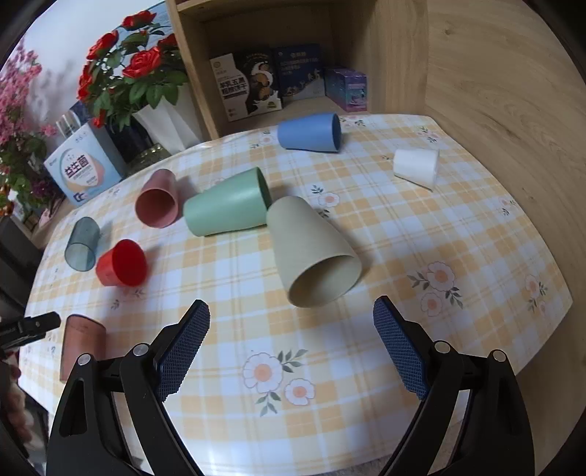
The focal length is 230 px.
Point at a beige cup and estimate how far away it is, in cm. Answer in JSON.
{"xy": [320, 276], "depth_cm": 22.3}
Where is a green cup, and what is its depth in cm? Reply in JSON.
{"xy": [237, 204], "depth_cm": 25.0}
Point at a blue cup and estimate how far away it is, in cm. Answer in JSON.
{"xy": [318, 133], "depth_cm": 34.1}
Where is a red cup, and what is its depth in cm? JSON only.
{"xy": [123, 266], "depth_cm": 24.2}
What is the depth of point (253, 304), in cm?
23.1
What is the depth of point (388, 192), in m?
0.303
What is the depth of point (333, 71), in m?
0.518
